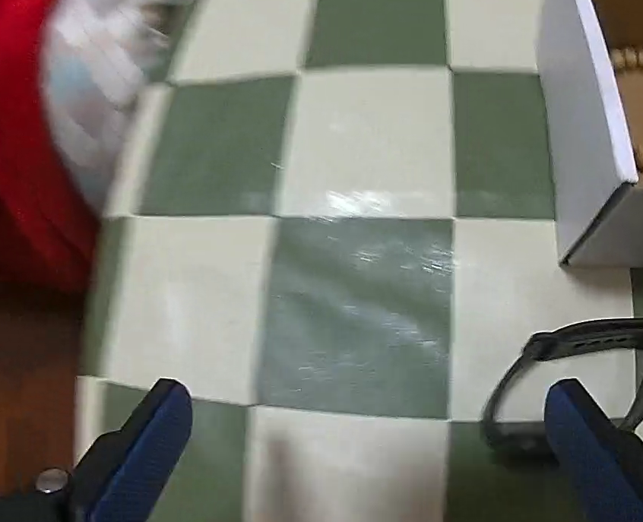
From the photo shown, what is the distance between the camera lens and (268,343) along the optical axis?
185 millimetres

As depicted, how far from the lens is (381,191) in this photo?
7.66 inches

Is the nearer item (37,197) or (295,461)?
(295,461)

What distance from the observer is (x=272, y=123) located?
0.715ft

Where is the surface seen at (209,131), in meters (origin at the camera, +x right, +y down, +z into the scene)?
(-0.058, -0.065, 0.225)

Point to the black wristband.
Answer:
(582, 381)

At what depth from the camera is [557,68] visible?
6.30 inches

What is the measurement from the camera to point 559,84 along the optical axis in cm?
16.0

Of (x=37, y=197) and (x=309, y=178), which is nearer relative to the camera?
(x=309, y=178)

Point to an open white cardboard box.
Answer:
(582, 115)

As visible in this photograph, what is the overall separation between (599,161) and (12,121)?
1.149 ft

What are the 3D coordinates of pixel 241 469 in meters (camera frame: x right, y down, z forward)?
(-0.033, 0.083, 0.171)

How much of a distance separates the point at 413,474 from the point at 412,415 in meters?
0.02

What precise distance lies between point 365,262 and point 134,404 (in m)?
0.12

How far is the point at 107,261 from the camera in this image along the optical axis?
21.5 cm

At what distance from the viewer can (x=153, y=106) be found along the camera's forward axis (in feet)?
0.79

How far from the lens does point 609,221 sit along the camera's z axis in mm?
124
